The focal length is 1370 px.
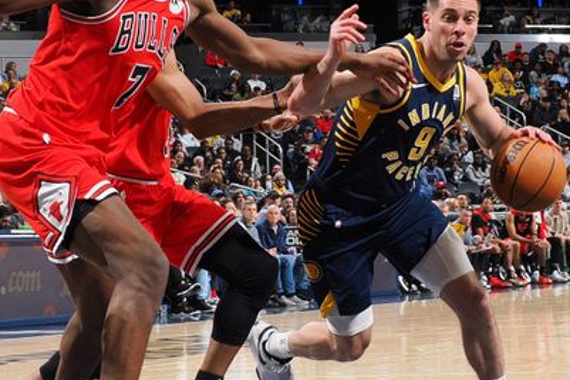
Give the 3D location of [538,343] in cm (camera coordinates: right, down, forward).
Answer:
(195, 119, 1049)

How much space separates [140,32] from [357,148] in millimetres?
1357

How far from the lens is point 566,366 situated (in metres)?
8.75

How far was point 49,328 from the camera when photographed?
47.2ft

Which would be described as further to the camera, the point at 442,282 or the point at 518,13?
the point at 518,13

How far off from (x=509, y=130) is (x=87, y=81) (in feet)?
6.47

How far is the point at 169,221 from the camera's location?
542 centimetres

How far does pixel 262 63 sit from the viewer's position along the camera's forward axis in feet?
16.6

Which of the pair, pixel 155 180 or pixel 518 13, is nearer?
pixel 155 180

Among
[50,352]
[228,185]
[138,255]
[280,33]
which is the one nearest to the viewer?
[138,255]

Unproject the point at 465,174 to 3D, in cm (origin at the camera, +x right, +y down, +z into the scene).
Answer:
(347, -30, 2616)

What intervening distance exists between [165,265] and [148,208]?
30.8 inches

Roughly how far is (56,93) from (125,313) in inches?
33.8

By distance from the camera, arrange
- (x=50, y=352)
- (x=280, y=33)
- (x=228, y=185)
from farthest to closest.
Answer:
(x=280, y=33)
(x=228, y=185)
(x=50, y=352)

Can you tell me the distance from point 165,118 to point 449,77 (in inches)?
49.8

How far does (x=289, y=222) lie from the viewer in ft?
61.7

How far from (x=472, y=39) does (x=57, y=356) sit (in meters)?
2.15

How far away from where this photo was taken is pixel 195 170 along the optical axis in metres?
21.8

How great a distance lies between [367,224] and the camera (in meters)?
5.84

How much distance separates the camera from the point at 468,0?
573cm

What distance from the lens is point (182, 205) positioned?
5.42 metres

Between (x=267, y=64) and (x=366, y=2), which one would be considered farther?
(x=366, y=2)

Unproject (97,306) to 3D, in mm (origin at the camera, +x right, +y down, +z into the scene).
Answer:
(-690, 429, 5087)
